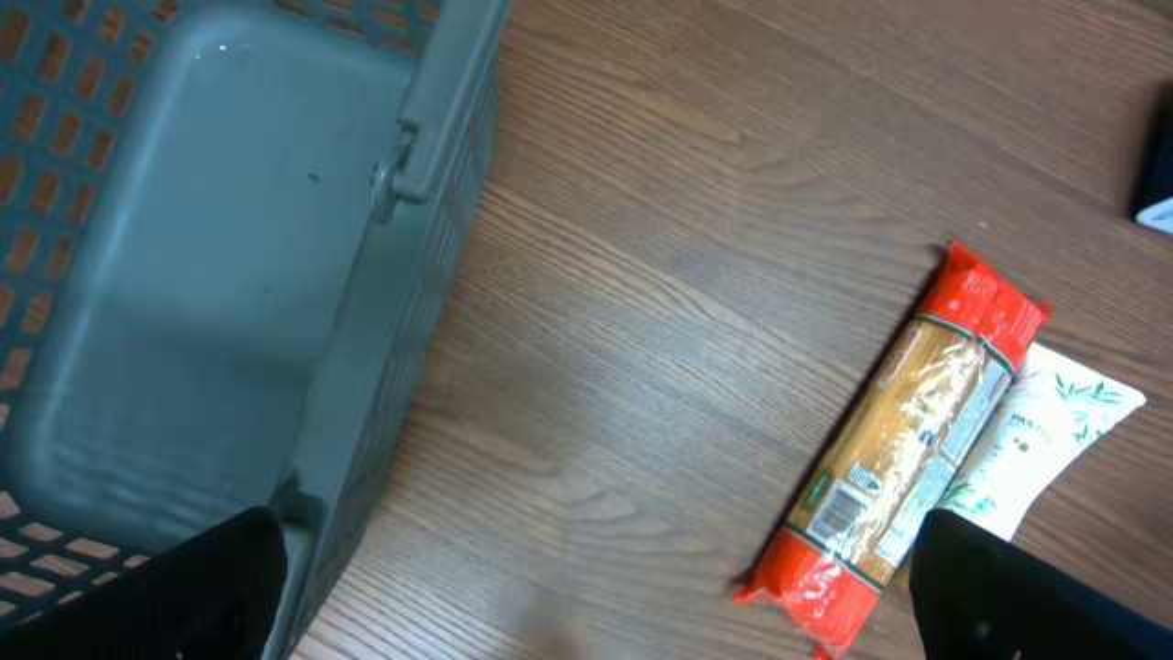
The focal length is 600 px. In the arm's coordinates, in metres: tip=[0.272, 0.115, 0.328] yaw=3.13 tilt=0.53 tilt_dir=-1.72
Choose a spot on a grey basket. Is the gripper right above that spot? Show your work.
Grey basket: at (233, 213)
Where the gripper would land: (551, 410)
Gap right in the picture ≈ -0.223 m
Gap up in the picture ≈ 0.135 m
Picture right, in the arm's axes = (cos(yaw), sin(yaw)) = (cos(3.13), sin(3.13)) = (-1.000, 0.012)
Picture up, in the arm's axes = (-sin(yaw), cos(yaw)) = (-0.012, -1.000)
Move = gap right × picture right + gap up × picture up = -0.223 × (-1.000, 0.012) + 0.135 × (-0.012, -1.000) = (0.221, -0.138) m
Target = tip + move = (0.272, 0.115) + (0.221, -0.138) = (0.493, -0.023) m
Length of the move = √(0.221² + (-0.138)²) = 0.261 m
Lined up (within 0.02 m)? 0.261 ≥ 0.02, so no
